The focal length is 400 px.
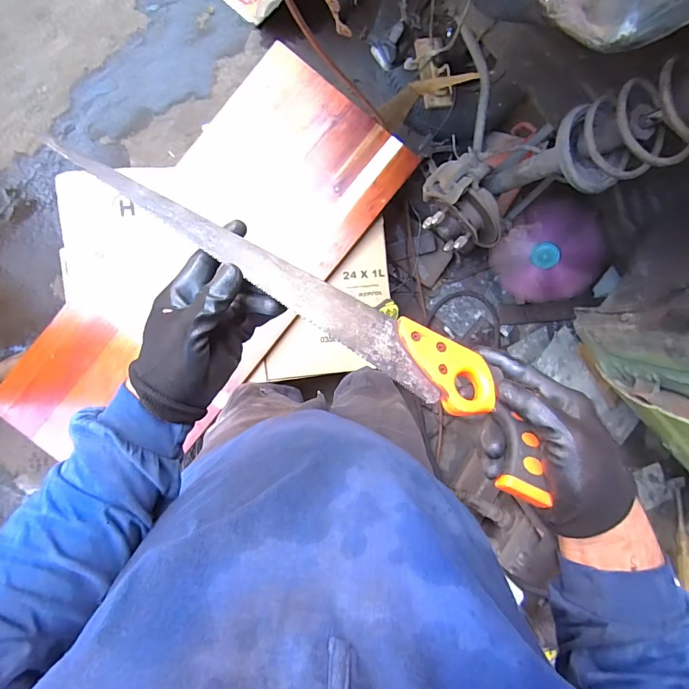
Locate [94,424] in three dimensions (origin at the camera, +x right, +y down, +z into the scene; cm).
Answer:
(-19.9, 6.3, 31.6)

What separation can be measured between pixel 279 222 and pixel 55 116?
2.803ft

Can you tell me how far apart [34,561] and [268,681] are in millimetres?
226

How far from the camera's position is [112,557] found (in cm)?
31.9

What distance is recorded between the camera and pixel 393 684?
0.178 m

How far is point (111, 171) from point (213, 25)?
51.99 inches

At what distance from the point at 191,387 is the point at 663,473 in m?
2.085

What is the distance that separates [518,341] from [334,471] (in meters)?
1.379

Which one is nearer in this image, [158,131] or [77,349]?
[77,349]

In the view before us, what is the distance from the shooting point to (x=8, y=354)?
130.6 centimetres

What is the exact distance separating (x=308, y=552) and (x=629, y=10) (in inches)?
24.66

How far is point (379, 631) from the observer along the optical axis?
0.201 m

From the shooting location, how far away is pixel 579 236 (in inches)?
45.04

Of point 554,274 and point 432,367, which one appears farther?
point 554,274

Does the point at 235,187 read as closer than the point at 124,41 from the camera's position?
Yes

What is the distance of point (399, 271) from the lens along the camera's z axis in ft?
4.590

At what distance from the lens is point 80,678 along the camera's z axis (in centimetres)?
17.1

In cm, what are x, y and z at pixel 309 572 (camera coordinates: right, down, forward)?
(-2.0, 13.5, 23.5)

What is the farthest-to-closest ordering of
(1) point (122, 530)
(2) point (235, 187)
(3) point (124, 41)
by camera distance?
1. (3) point (124, 41)
2. (2) point (235, 187)
3. (1) point (122, 530)

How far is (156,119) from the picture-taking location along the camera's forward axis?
1302 mm

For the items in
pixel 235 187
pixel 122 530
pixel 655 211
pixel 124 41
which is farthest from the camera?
pixel 124 41

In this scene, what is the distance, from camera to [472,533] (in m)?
0.341

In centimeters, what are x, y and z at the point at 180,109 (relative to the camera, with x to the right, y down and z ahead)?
(-54.1, -77.4, 130.6)
